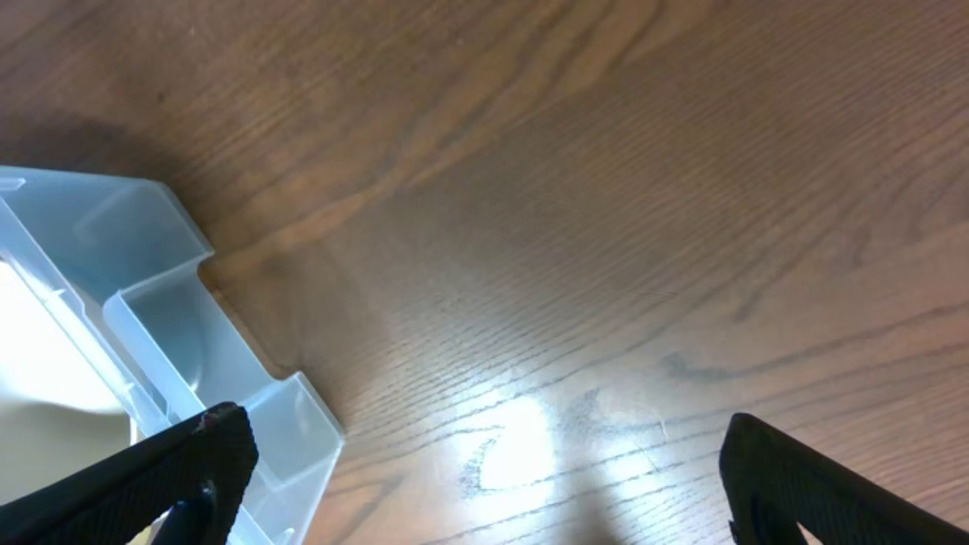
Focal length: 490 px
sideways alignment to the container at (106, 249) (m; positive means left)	0.213
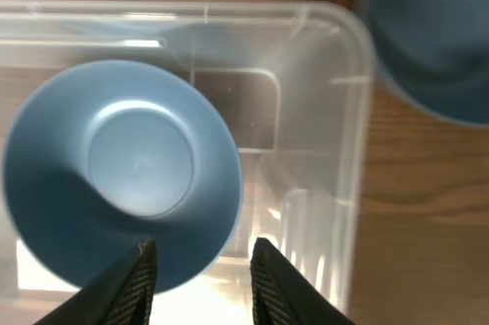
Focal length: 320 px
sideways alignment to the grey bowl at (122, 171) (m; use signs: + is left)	0.071
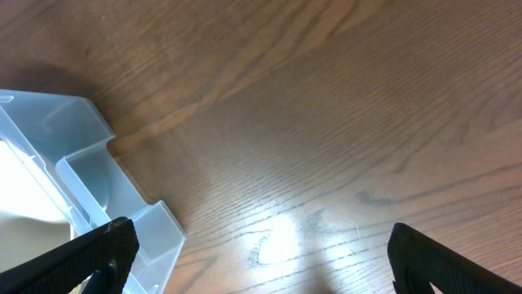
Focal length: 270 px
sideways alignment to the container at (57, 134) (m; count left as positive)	0.211
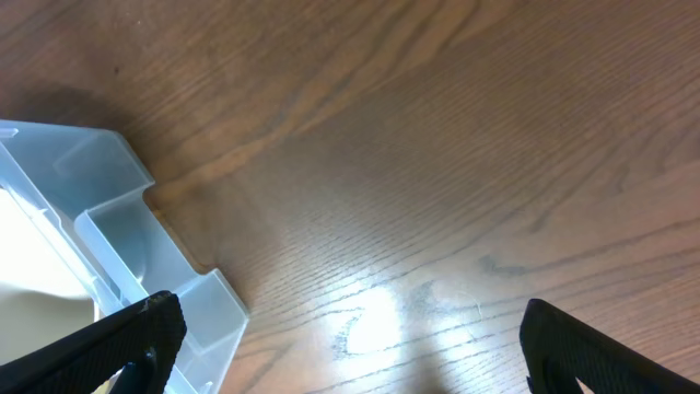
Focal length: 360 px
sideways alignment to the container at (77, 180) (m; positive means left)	0.211
